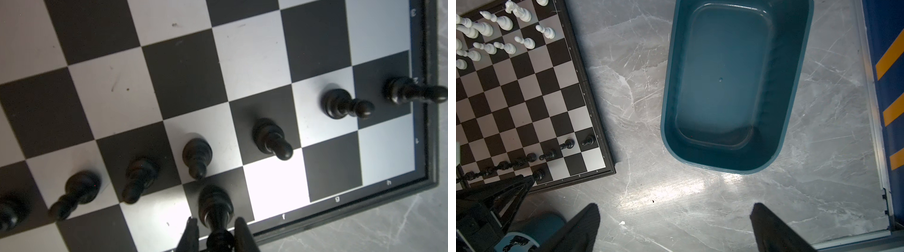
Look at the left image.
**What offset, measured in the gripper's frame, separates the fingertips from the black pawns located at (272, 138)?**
2.9cm to the right; 3.3cm up; 2.4cm forward.

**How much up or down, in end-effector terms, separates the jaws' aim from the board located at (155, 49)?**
7.1cm up.

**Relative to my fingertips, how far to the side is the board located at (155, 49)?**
2.9cm to the left.

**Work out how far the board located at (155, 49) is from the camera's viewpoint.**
9.8cm.

